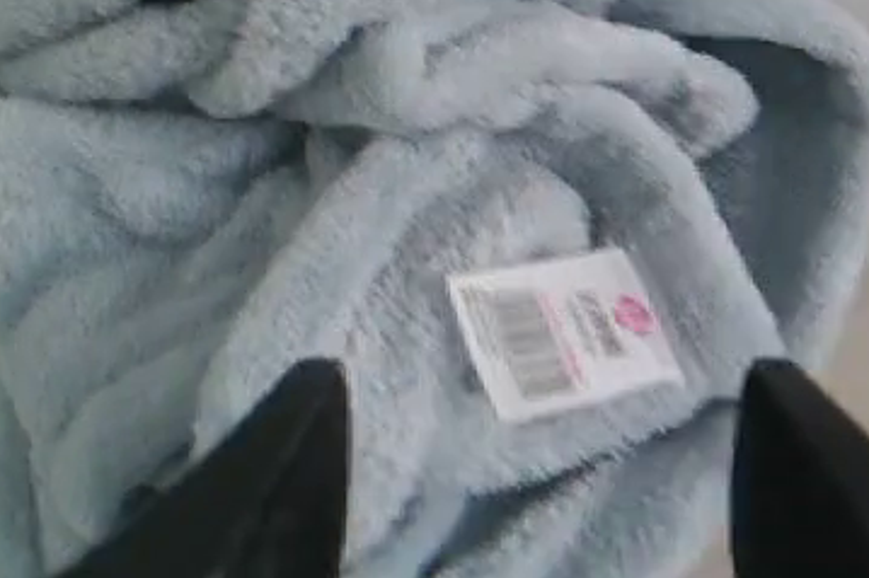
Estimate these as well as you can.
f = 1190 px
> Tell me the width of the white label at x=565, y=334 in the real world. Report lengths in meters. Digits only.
0.04
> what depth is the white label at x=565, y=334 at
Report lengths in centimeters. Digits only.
23
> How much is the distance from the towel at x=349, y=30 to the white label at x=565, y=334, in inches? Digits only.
3
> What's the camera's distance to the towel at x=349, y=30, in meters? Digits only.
0.23
